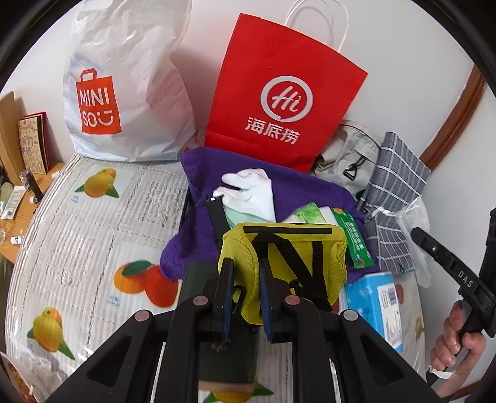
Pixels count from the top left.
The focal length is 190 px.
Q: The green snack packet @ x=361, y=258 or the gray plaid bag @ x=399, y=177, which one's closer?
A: green snack packet
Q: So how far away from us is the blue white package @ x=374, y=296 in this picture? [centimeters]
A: 21.6
